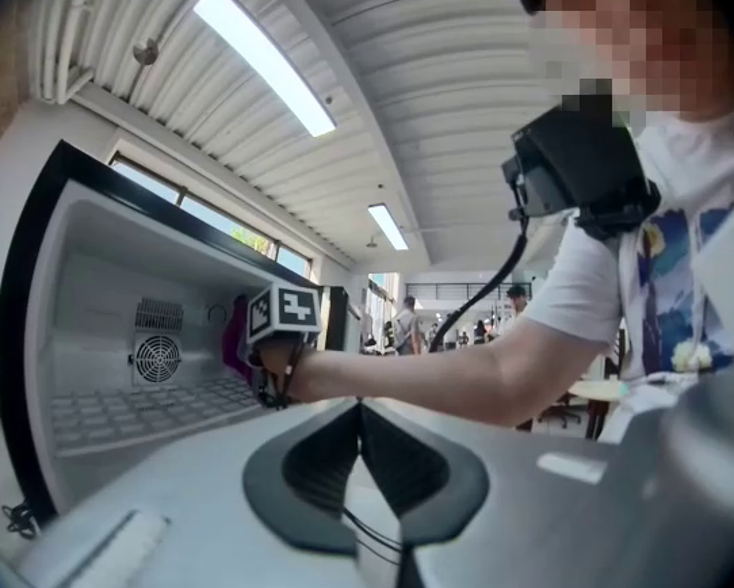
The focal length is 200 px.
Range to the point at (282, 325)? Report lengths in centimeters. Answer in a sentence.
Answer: The point at (282, 325) has a depth from the camera of 22.1 cm.
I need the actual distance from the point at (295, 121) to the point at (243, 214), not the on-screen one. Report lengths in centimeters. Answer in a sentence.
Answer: A string stretched from the point at (295, 121) to the point at (243, 214) would measure 144.4 cm.
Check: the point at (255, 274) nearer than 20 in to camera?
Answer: yes
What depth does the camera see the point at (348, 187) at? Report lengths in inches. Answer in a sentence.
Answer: The range from the camera to the point at (348, 187) is 85.3 in.
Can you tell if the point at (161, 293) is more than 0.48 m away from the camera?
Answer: no
